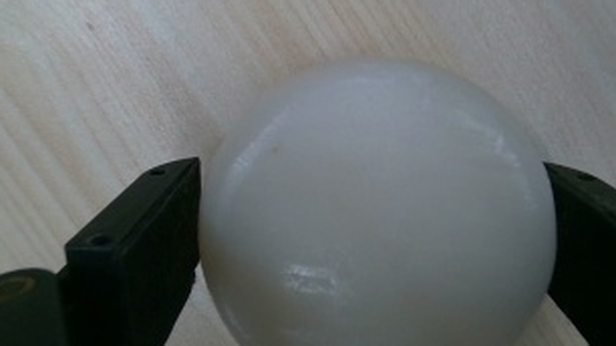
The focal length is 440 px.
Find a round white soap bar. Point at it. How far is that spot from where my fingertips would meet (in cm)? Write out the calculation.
Where the fingertips would meet: pixel (354, 176), depth ~ 11.2 cm
Round white soap bar: pixel (377, 206), depth ~ 7.1 cm
Forward = object depth - fingertip depth = 7.1 - 11.2 = -4.1 cm
Right of the fingertips ~ 0.1 cm
Down from the fingertips ~ 0.2 cm
Distance = sqrt(forward**2 + right**2 + down**2) = sqrt((-4.1)**2 + 0.1**2 + 0.2**2) = 4.1 cm
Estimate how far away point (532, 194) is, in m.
0.073
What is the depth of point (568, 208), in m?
0.079
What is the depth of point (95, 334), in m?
0.065
